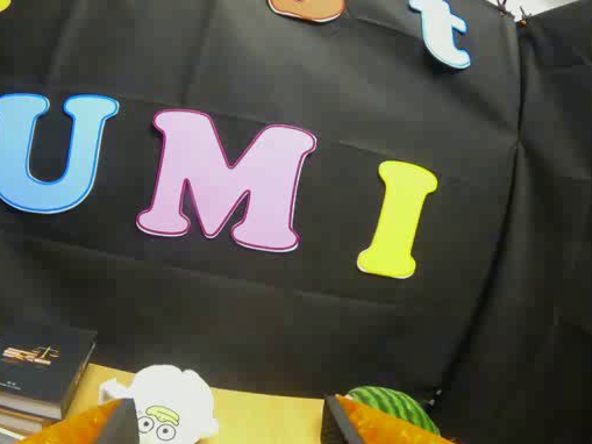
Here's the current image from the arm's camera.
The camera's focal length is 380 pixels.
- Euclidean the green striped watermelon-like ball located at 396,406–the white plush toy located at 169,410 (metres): 0.35
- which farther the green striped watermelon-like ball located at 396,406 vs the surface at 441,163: surface at 441,163
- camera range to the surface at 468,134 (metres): 0.97
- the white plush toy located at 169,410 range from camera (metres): 0.47
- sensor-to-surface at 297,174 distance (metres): 0.86
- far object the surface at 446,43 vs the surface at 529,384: surface at 446,43
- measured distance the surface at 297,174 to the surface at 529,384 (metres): 0.83
